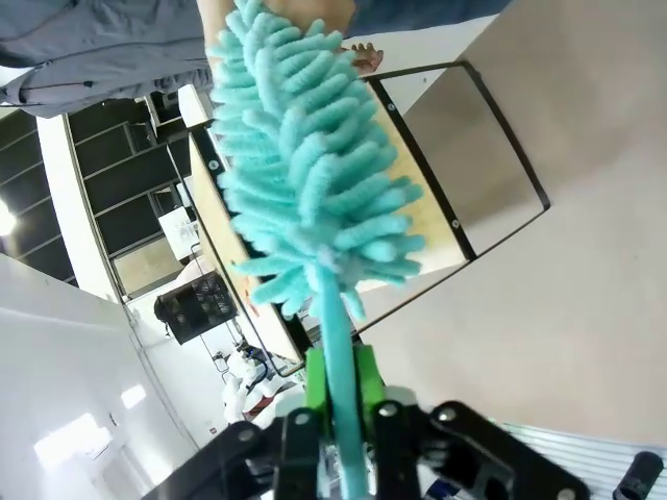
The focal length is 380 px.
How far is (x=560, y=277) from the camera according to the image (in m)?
0.425

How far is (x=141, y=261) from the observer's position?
18.354 feet

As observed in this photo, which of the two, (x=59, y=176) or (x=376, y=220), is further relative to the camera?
(x=59, y=176)

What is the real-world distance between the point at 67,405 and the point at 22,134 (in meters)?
5.038

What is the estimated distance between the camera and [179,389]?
17.798 ft

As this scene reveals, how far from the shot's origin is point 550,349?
484mm

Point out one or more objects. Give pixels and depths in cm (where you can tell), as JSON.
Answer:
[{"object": "duster", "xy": [314, 177], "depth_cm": 13.0}, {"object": "shelf", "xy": [429, 234]}]

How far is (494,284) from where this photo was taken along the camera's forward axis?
1.787 ft

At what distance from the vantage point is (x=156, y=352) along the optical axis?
5405mm

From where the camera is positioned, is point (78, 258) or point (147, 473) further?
point (78, 258)

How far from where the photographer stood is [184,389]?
5.453 meters

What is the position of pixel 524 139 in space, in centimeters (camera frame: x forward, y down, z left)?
(39.0, -13.9, -22.5)

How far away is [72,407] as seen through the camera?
235.8 cm

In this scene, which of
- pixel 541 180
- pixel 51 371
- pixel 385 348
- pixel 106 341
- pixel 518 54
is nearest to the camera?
pixel 518 54

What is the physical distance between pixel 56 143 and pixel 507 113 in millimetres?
6760

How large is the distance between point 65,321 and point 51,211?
2.845 metres

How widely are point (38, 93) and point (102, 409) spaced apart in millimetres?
3491

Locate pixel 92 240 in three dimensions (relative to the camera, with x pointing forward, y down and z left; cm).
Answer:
(506.0, -26.0, 380.7)
